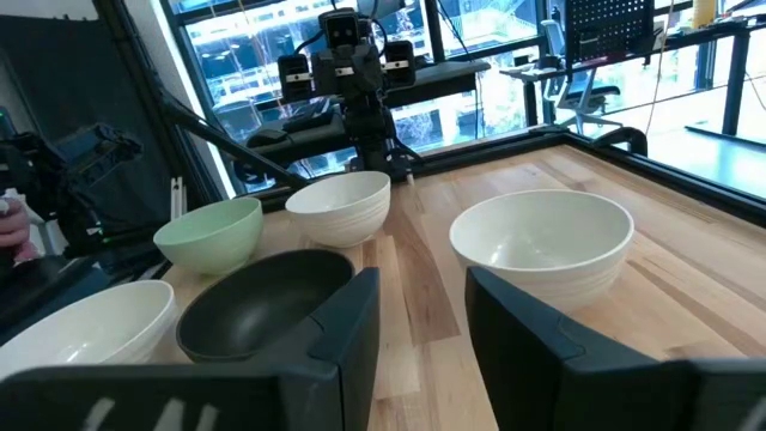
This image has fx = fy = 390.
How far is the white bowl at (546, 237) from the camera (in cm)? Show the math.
Actual span ~ 14.8 cm
Edges: (477, 204), (619, 271)
Span in the image = sqrt((619 - 477)**2 + (271 - 204)**2) = 157 px
Distance from the camera = focal length * actual span / span in the image = 390 * 14.8 / 157 = 36.8 cm
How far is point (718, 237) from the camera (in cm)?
38.7
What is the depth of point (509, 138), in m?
0.809
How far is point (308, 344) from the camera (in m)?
0.063
